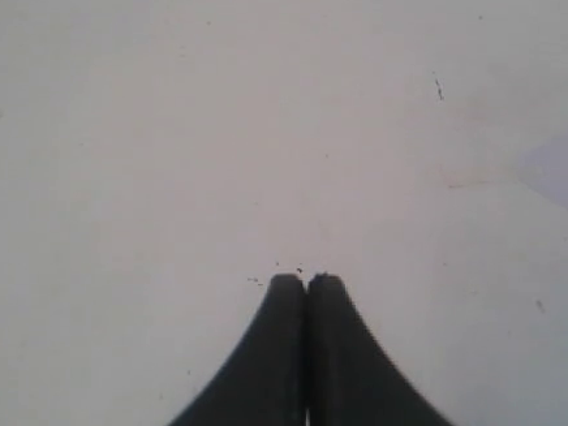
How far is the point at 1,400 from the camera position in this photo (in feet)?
0.984

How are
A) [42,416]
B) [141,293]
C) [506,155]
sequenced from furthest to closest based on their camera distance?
[506,155]
[141,293]
[42,416]

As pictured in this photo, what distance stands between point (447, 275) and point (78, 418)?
188 millimetres

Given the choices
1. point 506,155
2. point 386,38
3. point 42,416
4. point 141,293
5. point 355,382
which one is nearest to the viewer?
point 355,382

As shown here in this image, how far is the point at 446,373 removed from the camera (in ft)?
0.965

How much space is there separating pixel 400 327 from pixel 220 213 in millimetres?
129

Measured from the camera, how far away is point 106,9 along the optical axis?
2.002ft

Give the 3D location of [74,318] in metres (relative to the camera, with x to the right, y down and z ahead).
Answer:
(-0.104, 0.052, 0.331)

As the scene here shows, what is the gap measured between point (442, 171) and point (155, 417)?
0.224m

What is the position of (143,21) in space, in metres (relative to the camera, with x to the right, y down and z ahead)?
(-0.130, -0.178, 0.587)

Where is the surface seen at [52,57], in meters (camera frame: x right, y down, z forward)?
(-0.197, -0.132, 0.543)

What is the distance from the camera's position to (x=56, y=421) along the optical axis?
291 millimetres

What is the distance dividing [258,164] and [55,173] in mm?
132

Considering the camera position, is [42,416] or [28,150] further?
[28,150]

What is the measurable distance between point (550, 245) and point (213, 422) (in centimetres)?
31.6

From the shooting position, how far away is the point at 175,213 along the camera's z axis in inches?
15.21

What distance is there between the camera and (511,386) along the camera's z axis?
28.8cm

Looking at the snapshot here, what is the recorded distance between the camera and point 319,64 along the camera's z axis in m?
0.513

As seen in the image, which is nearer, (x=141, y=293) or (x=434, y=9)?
(x=141, y=293)

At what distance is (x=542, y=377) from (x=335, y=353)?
0.233m

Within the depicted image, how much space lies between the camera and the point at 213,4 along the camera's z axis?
606mm

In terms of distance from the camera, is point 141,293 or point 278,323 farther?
point 141,293

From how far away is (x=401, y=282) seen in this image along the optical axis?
336mm
